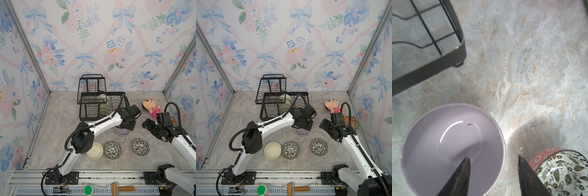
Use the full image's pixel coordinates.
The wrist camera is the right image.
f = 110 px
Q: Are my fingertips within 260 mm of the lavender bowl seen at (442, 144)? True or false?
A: true
